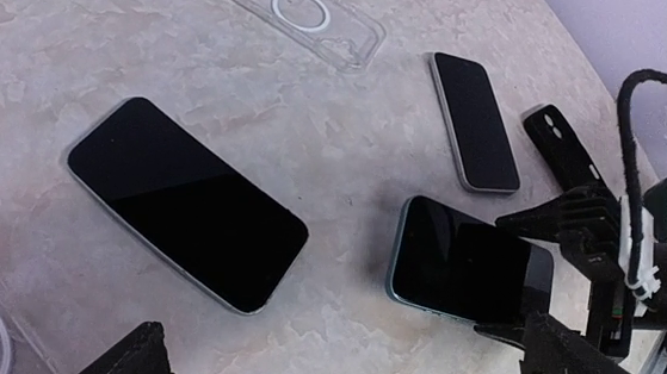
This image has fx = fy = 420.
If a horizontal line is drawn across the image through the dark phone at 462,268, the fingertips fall below it.
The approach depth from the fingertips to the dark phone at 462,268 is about 133 mm.
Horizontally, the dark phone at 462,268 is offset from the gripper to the right.
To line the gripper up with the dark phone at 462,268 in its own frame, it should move 79 mm to the right and 103 mm down.
